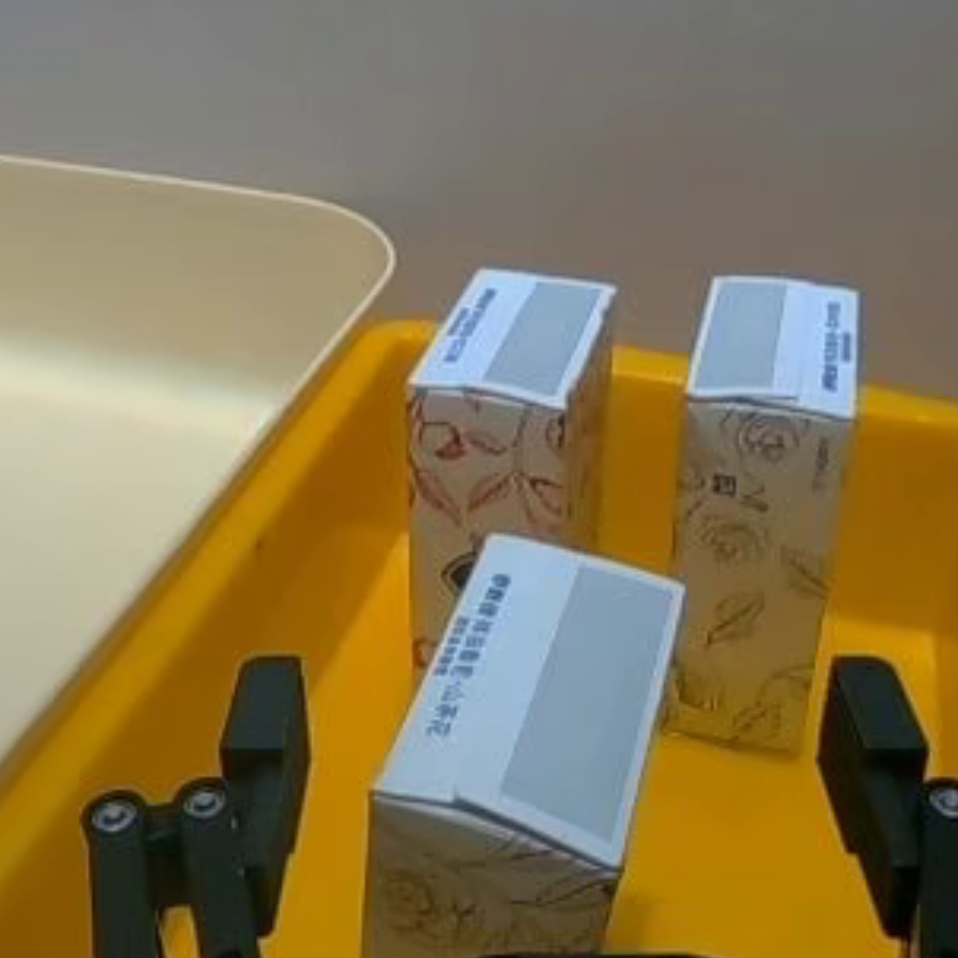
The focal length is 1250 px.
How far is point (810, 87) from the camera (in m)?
0.34
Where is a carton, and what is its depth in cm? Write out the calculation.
Pixel: (509, 781)
Edges: (395, 747), (636, 802)
Apparent span = √((636 - 395)² + (802 - 747)²) = 247 px
Physical span ≈ 3.4 cm
Depth = focal length × physical span / apparent span = 1250 × 3.4 / 247 = 17.2 cm
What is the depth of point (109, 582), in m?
0.36
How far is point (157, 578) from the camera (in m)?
0.24
